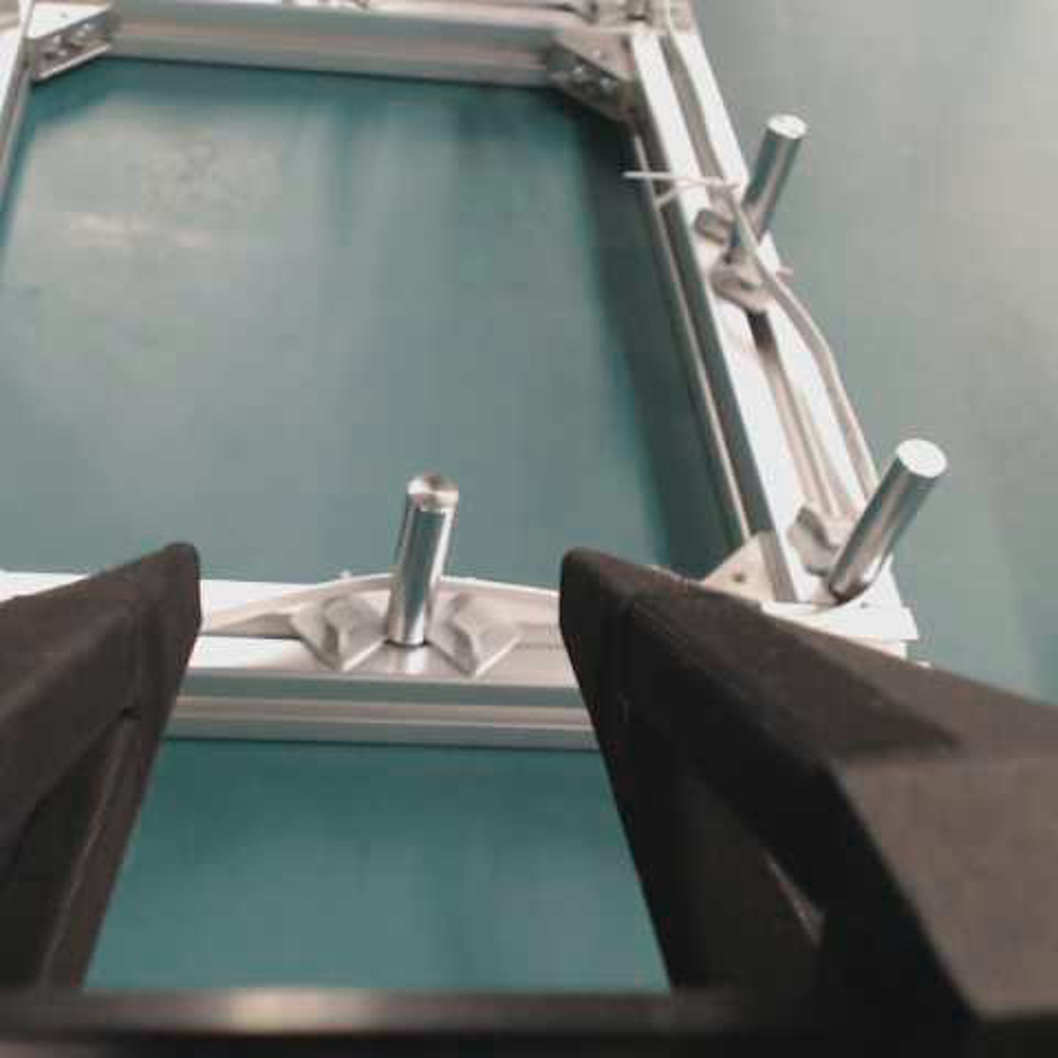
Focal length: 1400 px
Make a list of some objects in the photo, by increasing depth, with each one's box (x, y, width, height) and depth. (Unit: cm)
1. metal peg: [386, 474, 72, 172], 32.2 cm
2. metal peg: [827, 439, 121, 163], 34.6 cm
3. white cable: [201, 573, 191, 62], 36.3 cm
4. metal peg: [743, 115, 64, 123], 44.1 cm
5. white cable: [655, 0, 222, 496], 46.4 cm

